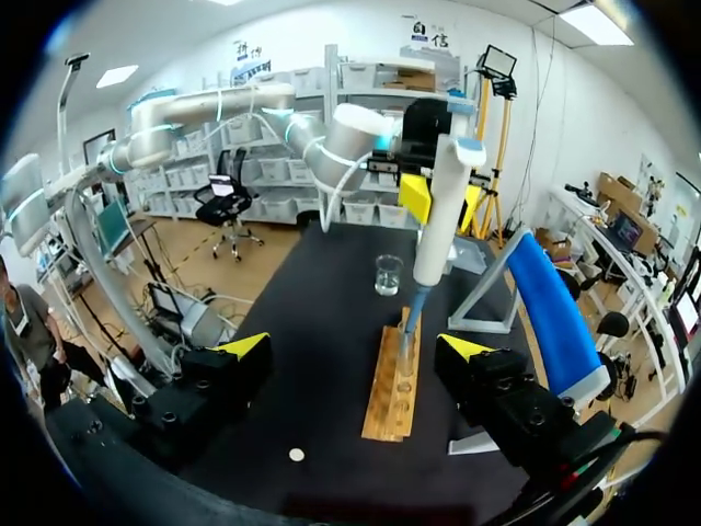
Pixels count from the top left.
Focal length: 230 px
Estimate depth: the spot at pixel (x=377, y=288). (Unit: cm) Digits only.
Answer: 57.9
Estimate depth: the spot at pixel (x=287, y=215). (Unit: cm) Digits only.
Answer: 222.4
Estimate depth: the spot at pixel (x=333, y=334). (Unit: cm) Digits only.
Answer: 47.4
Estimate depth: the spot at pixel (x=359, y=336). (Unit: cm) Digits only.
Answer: 46.9
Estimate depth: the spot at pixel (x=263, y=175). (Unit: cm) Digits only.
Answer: 216.0
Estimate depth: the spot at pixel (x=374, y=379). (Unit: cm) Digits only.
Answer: 37.6
